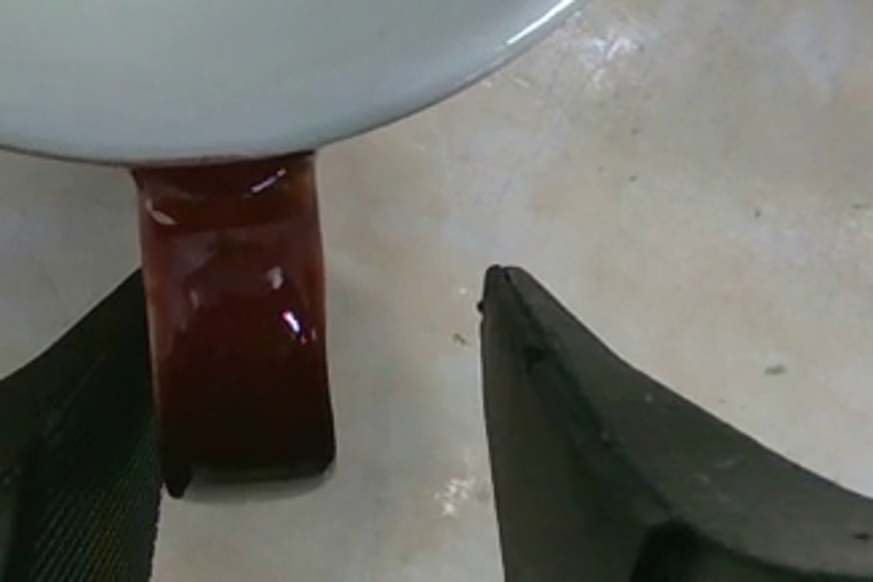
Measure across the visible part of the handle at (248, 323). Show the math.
Real size ≈ 1.5 cm
Edge pixels: (154, 333), (321, 317)
Size in pixels = √((321 - 154)² + (333 - 317)²) = 168 px
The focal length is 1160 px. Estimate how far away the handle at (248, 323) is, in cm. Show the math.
Distance from the camera = focal length × real size / size in pixels = 1160 × 1.5 / 168 = 10.4 cm
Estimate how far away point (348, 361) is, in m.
0.187
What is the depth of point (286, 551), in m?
0.185
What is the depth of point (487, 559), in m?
0.188
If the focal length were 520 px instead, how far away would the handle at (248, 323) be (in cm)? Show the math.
Distance from the camera = focal length × real size / size in pixels = 520 × 1.5 / 168 = 4.6 cm
